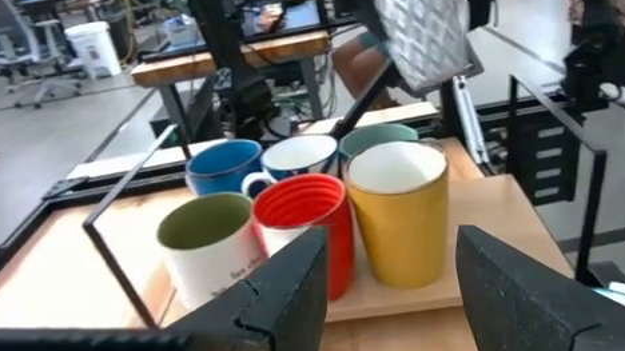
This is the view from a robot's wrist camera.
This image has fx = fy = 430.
100 cm: is point column 622, row 147 farther than that from the camera? -> yes
130 cm: is point column 605, row 87 farther than that from the camera? -> no
100 cm: is point column 206, row 107 farther than that from the camera? -> yes
32 cm: is point column 7, row 316 farther than that from the camera? -> yes
50 cm: is point column 84, row 214 farther than that from the camera? -> yes
8.2 cm: is point column 568, row 298 farther than that from the camera? -> no
